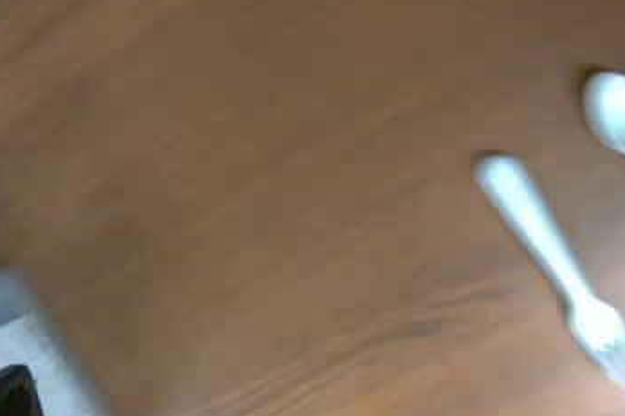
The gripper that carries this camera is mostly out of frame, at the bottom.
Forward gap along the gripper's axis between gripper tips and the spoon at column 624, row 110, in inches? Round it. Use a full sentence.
The remaining forward travel before the fingers are even with the spoon at column 624, row 110 is 10 in.

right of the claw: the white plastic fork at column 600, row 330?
yep

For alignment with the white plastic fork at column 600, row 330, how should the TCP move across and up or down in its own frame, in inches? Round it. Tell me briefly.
Go 7 in to the right and 6 in down.

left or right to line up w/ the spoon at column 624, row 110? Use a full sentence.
For alignment with the spoon at column 624, row 110, the direction of travel is right.

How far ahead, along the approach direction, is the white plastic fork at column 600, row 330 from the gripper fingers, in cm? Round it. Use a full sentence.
The forward offset of the white plastic fork at column 600, row 330 from the gripper's fingertips along the tool axis is 22 cm.

